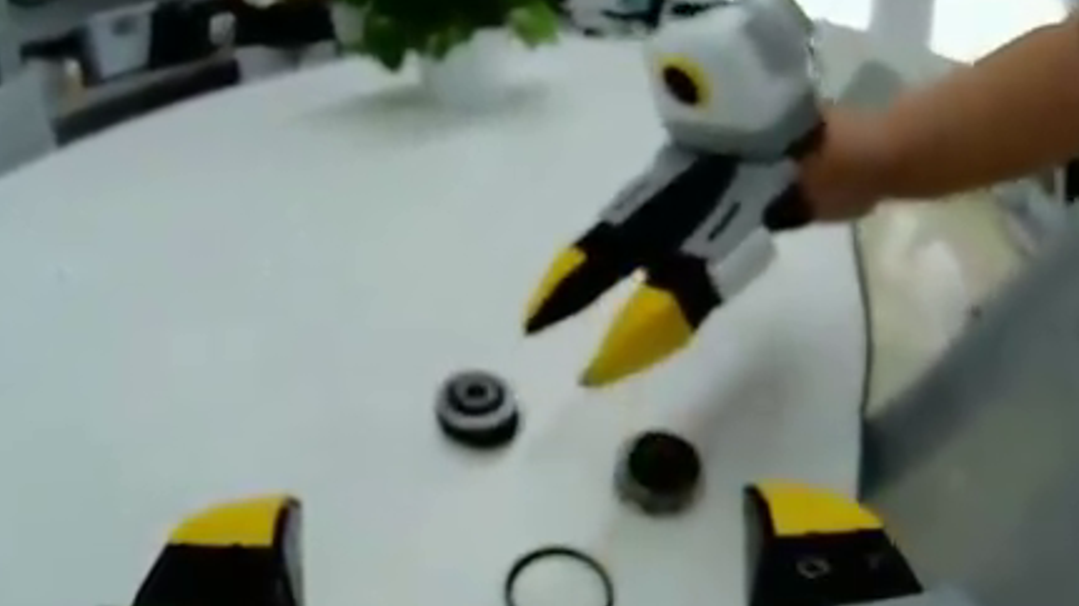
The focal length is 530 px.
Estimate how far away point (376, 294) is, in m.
0.37
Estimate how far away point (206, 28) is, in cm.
178.2
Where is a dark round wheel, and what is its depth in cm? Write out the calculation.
Location: (479, 414)
Edges: (436, 410), (516, 410)
Size in the image = 516 − 436 = 80 px
Physical size ≈ 4.0 cm
Depth = focal length × physical size ÷ size in the image = 530 × 4.0 ÷ 80 = 26.5 cm
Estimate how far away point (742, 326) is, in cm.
34.2
